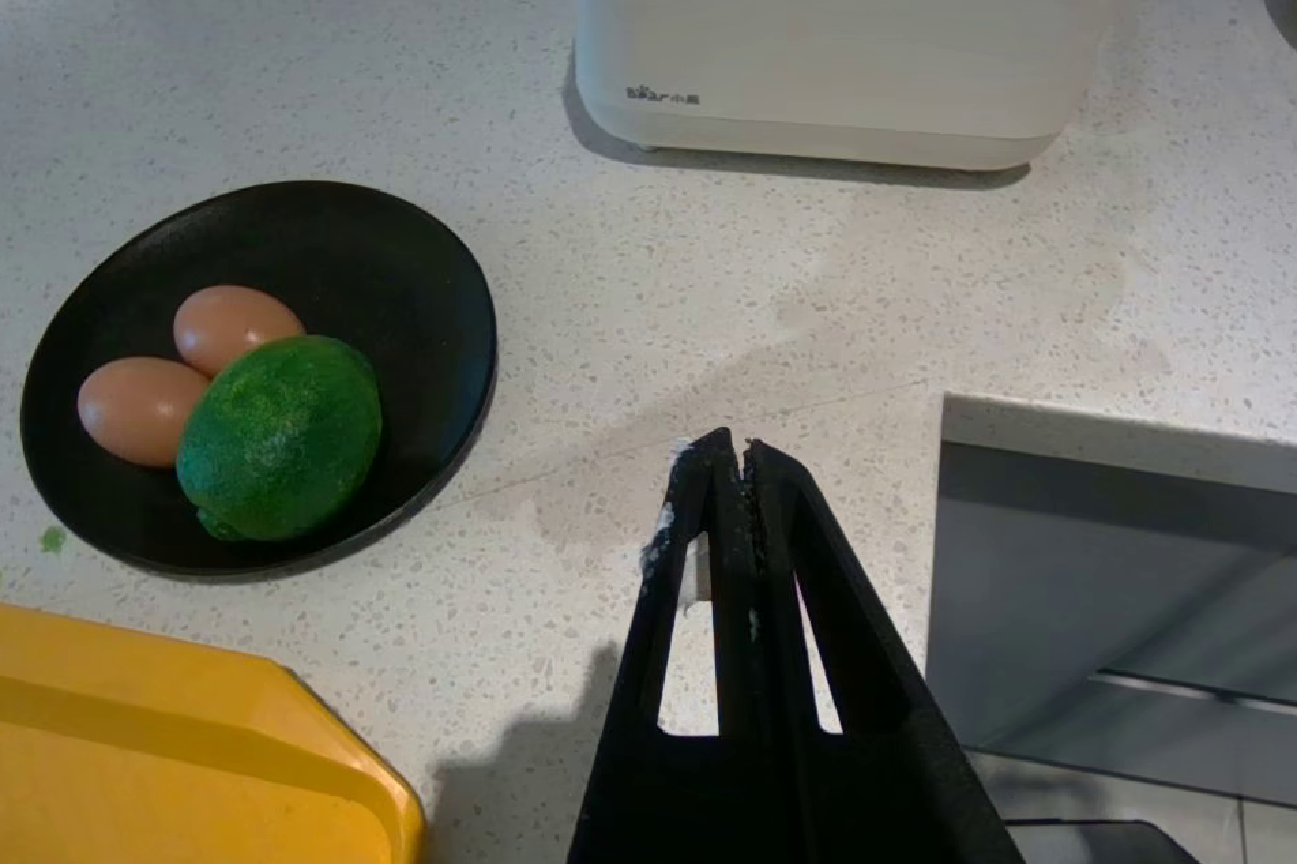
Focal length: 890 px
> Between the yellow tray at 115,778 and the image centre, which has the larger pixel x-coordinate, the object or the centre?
the centre
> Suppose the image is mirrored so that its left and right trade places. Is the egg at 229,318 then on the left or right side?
right
